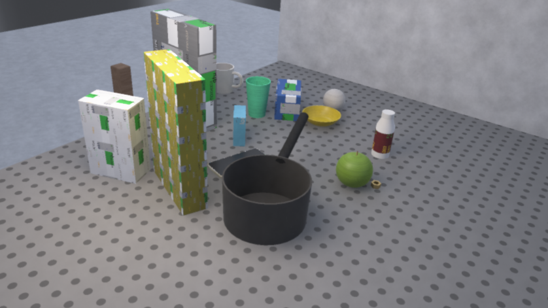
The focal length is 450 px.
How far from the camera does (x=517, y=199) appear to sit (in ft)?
3.315

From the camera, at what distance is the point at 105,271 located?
29.77 inches

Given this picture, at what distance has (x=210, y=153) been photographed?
1.108 meters

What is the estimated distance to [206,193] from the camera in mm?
897

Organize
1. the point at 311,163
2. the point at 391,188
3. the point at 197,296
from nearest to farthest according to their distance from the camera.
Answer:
the point at 197,296 → the point at 391,188 → the point at 311,163

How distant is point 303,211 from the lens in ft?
2.757

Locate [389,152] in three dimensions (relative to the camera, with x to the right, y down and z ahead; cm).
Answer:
(28.9, -0.3, 113.4)

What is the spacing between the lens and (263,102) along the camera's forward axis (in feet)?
4.164

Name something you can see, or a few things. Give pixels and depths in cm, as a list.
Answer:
- bowl (322,115): 131.8 cm
- box (288,99): 125.8 cm
- cup (257,95): 125.0 cm
- mug (226,78): 140.8 cm

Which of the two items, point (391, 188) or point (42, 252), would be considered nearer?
point (42, 252)

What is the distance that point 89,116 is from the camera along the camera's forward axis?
92.5cm

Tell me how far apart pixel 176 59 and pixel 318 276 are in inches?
18.70

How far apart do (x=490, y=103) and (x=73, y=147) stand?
45.53 inches

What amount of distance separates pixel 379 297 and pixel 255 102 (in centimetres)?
68.2

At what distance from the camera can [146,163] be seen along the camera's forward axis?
100.5 cm

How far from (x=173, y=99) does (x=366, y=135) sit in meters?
0.623

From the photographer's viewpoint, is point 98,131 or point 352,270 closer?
point 352,270

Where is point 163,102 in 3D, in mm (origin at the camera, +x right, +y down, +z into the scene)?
(-206, -95, 844)
